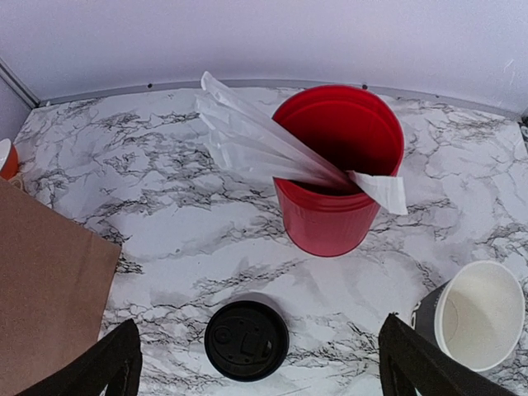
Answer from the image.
Seen from the camera, is the motion left or right when the hand shifts sideways from where the red cup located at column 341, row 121 is to where the black lid is? Return JSON. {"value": "left"}
If this photo were flipped top-to-bottom, on which side of centre would the brown paper bag located at column 58, row 267 be: right or left? Return JSON. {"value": "left"}
Camera's view: is rightward or leftward the way to push the black lid so it ends up touching the red cup? Return JSON. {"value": "rightward"}
Would turning the camera left reduce the error in centring the brown paper bag located at column 58, row 267? Return JSON. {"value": "yes"}
